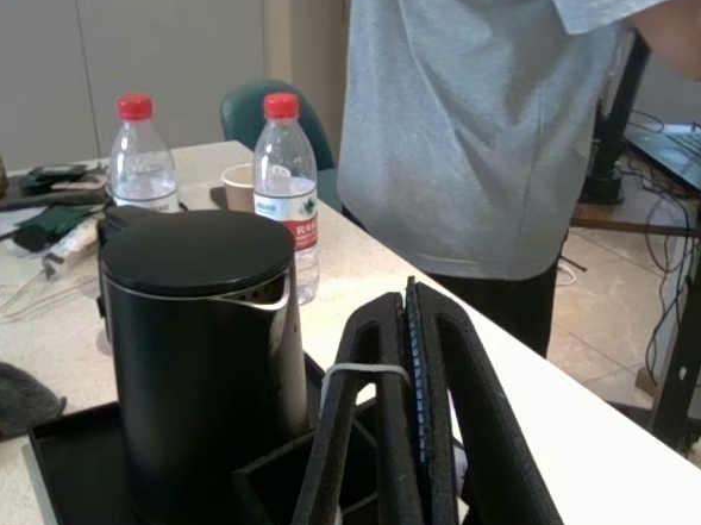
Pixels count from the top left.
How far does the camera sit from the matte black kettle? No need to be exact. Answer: 18 inches
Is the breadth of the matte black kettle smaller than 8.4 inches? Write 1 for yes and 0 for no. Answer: 1
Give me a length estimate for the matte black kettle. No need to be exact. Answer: 7 inches
